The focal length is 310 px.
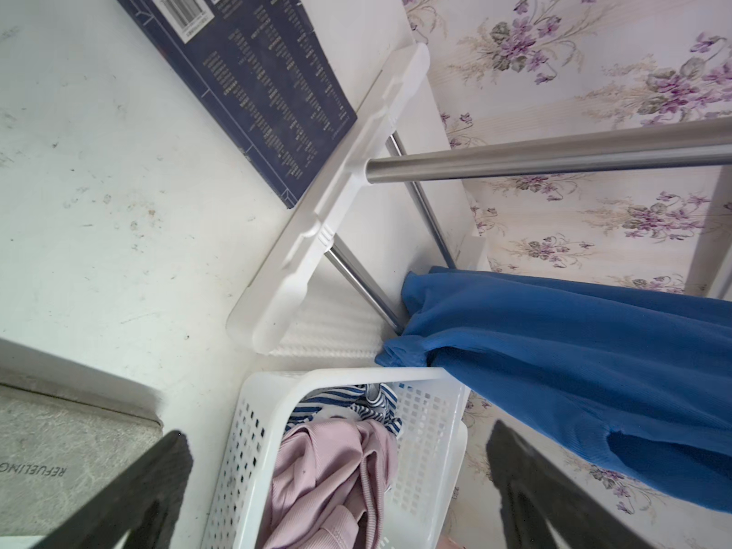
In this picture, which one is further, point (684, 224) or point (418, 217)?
point (684, 224)

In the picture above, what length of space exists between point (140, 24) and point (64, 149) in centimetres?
9.2

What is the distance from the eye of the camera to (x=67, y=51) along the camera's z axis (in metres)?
0.169

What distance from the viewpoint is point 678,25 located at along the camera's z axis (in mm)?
365

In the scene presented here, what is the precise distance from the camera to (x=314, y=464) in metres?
0.276

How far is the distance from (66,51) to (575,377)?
470 millimetres

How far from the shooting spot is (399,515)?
457 millimetres

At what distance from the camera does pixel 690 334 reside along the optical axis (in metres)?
0.314

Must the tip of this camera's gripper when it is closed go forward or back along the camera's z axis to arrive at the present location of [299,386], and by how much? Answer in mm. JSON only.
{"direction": "forward", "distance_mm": 116}

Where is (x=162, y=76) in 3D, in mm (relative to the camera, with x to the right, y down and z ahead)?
(-147, -134, 209)

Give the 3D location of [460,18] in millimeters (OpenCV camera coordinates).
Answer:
(126, -325, 426)

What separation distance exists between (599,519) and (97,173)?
276 millimetres

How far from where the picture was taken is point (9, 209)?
16.0 centimetres

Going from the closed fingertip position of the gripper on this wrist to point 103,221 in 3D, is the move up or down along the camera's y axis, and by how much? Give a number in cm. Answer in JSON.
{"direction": "up", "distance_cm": 8.3}

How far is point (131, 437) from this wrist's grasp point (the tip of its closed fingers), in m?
0.192

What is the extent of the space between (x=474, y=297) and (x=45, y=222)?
414mm

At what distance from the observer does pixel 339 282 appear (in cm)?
38.0

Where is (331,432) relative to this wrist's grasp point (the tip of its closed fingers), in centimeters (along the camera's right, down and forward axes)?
(-2.7, 9.4, 20.3)

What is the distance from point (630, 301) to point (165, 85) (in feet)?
1.634

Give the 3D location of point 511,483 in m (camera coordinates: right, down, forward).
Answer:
(0.039, 0.053, 0.088)

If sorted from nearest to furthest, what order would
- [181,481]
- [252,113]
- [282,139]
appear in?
[181,481], [252,113], [282,139]

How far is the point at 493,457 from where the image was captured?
0.317ft

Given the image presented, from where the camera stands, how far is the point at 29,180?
0.539 feet

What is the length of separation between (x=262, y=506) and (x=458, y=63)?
0.560 metres

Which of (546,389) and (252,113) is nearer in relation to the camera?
(252,113)

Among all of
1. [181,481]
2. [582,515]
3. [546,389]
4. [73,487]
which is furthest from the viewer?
[546,389]
